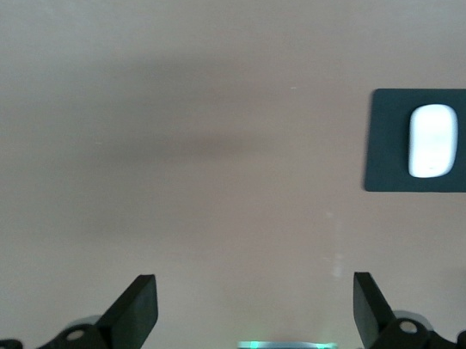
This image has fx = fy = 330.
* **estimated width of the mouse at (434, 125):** 7 centimeters
